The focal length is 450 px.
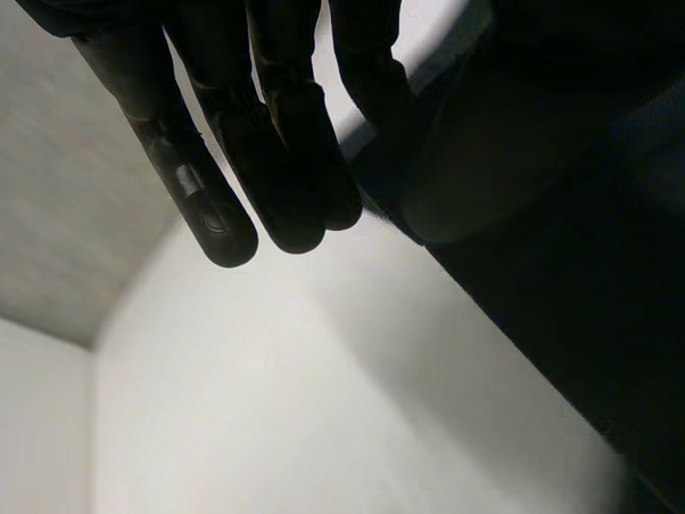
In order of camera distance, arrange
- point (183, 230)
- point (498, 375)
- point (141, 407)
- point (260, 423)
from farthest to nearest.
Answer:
1. point (183, 230)
2. point (141, 407)
3. point (260, 423)
4. point (498, 375)

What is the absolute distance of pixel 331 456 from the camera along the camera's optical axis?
0.243 m

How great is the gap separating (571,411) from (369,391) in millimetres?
107

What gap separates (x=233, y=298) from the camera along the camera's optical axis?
41.7cm

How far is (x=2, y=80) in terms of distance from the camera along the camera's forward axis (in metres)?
0.527

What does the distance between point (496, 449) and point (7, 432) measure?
51.0 cm

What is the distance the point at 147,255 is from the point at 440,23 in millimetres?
513

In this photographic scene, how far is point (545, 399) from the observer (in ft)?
0.602

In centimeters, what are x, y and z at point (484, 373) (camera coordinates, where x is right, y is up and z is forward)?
(6.6, -5.5, 20.8)

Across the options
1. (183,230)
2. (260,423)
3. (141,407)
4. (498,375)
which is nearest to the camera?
(498,375)

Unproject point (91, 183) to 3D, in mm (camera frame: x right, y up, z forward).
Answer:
(-341, 100, 607)

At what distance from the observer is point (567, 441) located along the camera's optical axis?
17.0cm

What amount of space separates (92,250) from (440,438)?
23.54 inches

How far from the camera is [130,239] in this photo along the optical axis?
655mm

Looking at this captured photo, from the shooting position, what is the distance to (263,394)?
0.313 meters

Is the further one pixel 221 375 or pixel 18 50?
pixel 18 50

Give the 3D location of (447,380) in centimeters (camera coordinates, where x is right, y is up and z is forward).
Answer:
(5.2, -6.1, 21.9)

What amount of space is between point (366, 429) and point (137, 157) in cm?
53.7

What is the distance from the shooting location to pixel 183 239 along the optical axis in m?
0.614

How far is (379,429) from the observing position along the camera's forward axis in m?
0.231

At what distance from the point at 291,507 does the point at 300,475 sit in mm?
17

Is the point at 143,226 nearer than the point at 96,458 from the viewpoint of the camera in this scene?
No

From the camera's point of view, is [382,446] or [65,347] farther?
[65,347]
